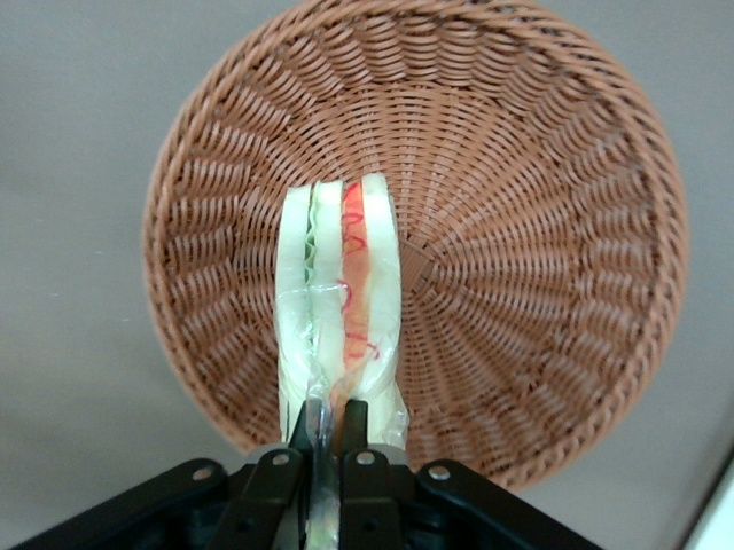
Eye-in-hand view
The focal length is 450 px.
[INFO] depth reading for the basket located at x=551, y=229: 10.6 inches
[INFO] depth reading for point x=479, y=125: 10.2 inches
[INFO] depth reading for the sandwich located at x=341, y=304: 6.5 inches
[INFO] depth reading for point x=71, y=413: 13.2 inches
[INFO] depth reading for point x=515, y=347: 11.3 inches
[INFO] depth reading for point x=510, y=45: 8.6 inches
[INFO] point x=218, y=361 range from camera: 10.9 inches
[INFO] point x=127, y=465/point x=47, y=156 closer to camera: Point x=47, y=156
